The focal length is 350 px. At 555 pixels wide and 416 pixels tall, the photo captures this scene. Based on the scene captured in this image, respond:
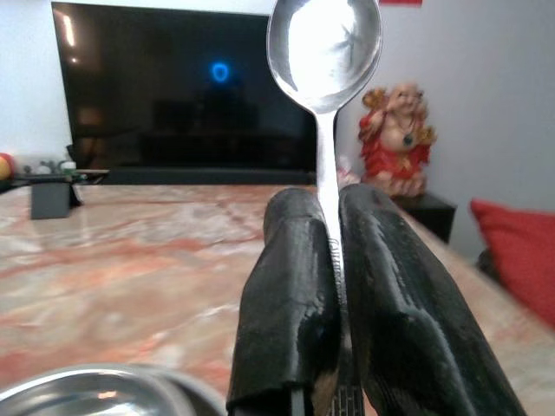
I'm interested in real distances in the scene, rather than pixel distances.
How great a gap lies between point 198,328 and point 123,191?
0.551m

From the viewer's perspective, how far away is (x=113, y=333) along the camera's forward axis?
307 millimetres

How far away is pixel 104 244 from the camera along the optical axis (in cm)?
48.0

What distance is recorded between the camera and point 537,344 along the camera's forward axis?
0.318 m

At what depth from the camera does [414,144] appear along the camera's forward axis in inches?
48.70

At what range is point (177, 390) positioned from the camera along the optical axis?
194 millimetres

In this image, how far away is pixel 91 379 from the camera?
0.200 meters

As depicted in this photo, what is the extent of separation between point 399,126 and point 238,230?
2.889 ft

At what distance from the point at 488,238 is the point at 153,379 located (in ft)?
2.915

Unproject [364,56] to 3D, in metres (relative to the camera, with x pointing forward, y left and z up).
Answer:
(0.119, -0.029, 0.050)

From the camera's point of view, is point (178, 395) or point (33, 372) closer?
point (178, 395)

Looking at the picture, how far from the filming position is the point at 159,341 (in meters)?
0.299

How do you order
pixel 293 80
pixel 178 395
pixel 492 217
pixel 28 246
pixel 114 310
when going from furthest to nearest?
1. pixel 492 217
2. pixel 28 246
3. pixel 114 310
4. pixel 178 395
5. pixel 293 80

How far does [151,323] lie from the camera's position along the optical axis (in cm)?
32.1

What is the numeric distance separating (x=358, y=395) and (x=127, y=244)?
0.470 meters

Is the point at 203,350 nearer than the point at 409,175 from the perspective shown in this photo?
Yes

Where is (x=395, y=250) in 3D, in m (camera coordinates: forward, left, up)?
(0.065, -0.022, -0.009)

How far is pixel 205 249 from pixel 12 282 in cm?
21.6

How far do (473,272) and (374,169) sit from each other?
0.847 m

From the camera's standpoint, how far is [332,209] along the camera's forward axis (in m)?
0.096

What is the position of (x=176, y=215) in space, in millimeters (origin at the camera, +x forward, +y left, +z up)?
(606, 180, -21)

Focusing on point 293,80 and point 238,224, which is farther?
point 238,224

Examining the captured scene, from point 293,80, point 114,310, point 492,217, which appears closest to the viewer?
point 293,80
